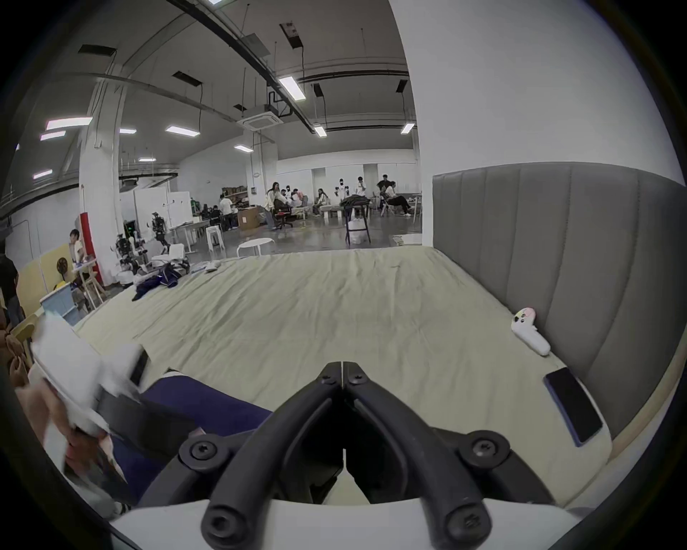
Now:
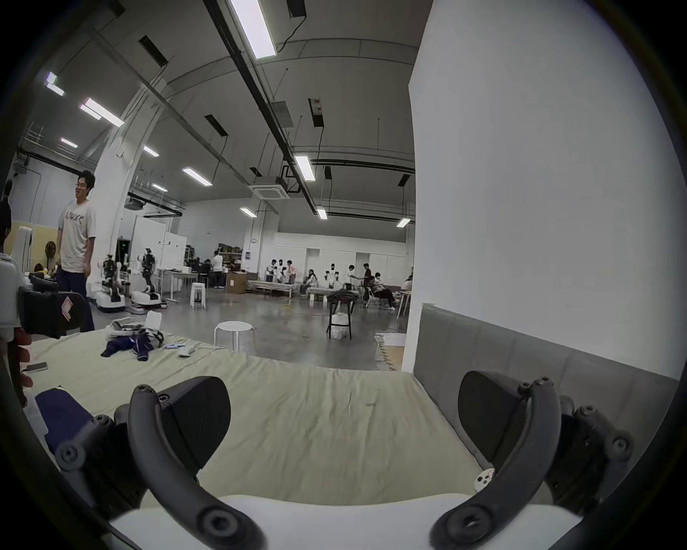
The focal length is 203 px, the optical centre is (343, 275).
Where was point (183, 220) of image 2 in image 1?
[180, 179]
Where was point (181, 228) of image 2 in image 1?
[181, 186]
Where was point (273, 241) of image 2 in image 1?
[276, 170]
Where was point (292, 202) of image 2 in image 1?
[287, 126]
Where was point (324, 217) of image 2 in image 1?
[323, 134]
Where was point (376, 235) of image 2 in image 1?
[381, 144]
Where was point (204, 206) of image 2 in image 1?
[197, 158]
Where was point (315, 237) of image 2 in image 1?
[318, 157]
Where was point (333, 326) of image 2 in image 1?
[351, 231]
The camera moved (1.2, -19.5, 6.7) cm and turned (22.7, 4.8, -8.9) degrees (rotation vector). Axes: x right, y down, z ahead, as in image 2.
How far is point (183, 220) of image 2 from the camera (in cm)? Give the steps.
Match in image 1: (180, 179)
Lens distortion: too large to triangulate
Depth ≈ 885.9 cm
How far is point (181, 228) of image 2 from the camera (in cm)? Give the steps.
Match in image 1: (181, 186)
Lens distortion: too large to triangulate
Depth ≈ 885.0 cm
